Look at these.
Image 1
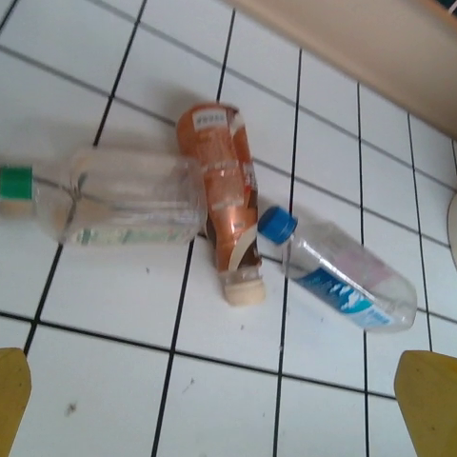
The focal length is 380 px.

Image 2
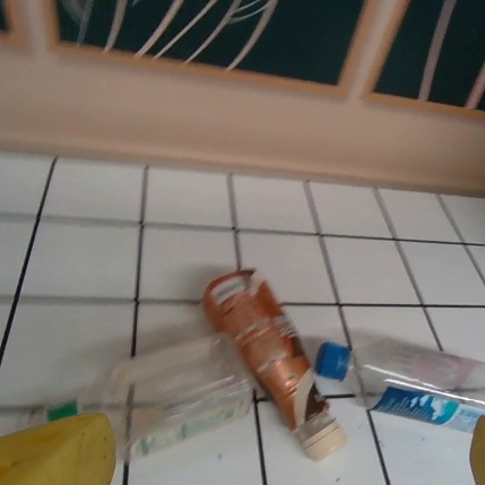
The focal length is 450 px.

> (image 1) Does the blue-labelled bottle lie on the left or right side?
right
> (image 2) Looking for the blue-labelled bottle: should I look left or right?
right
